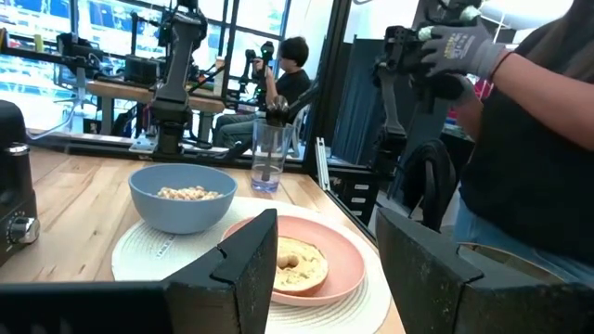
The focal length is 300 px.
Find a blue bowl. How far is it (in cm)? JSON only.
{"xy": [180, 217], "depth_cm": 39.5}
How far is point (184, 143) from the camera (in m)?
0.74
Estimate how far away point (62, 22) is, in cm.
308.7
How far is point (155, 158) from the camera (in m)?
0.70
